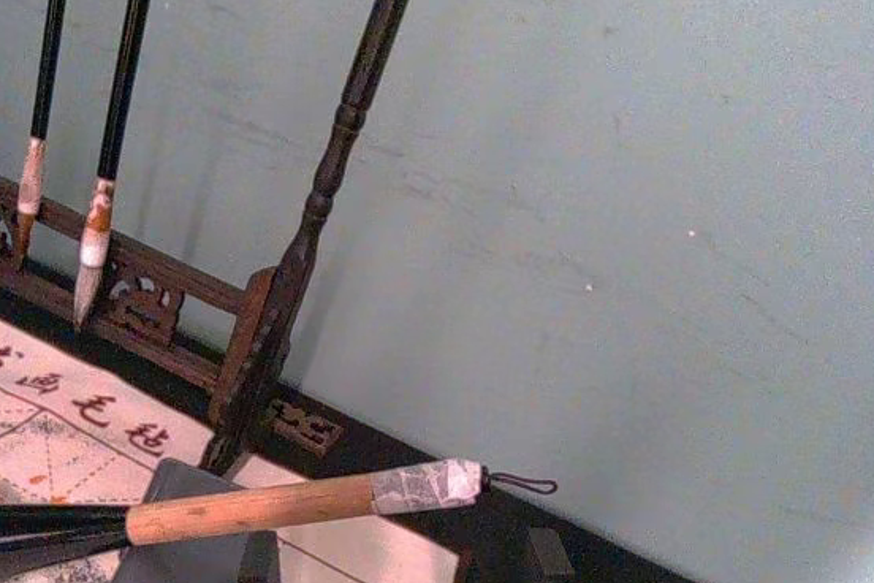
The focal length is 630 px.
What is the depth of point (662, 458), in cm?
41.0
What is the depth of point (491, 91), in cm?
36.1
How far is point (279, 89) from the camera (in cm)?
39.6
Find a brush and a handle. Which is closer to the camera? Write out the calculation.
Brush: pixel (95, 241), depth ≈ 30.5 cm
Handle: pixel (439, 485), depth ≈ 18.8 cm
Compare the depths: 18.8 < 30.5
Closer: handle
